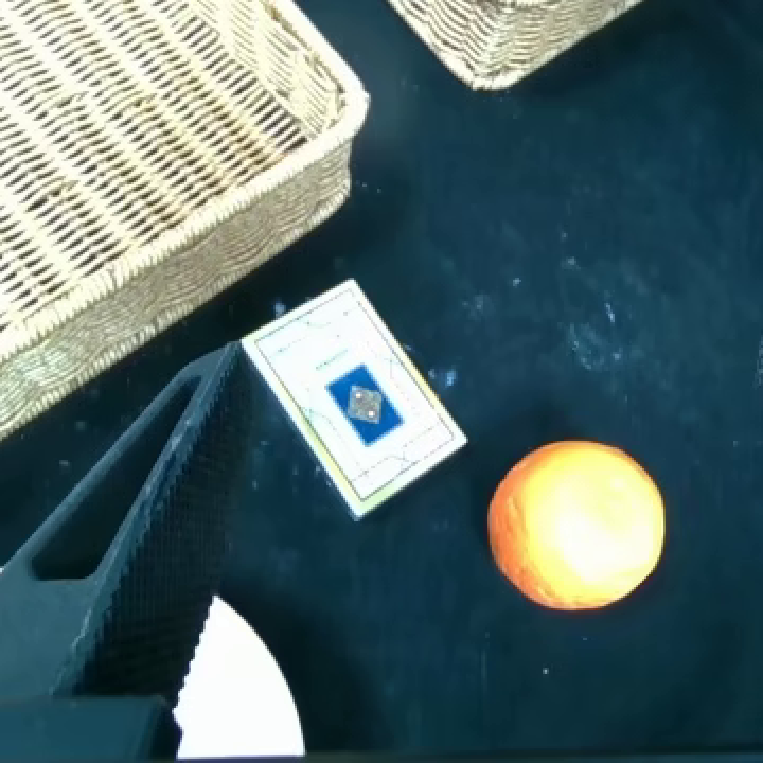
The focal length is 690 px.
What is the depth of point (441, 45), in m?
0.390
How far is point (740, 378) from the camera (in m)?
0.375
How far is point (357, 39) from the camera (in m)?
0.389
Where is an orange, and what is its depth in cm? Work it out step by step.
Position in the image: (577, 507)
Opposite edges: (489, 534), (662, 515)
Apparent span = sqrt((662 - 489)^2 + (534 - 515)^2) = 174 px
True span: about 7.0 cm
Distance = focal length * true span / apparent span = 690 * 7.0 / 174 = 27.8 cm
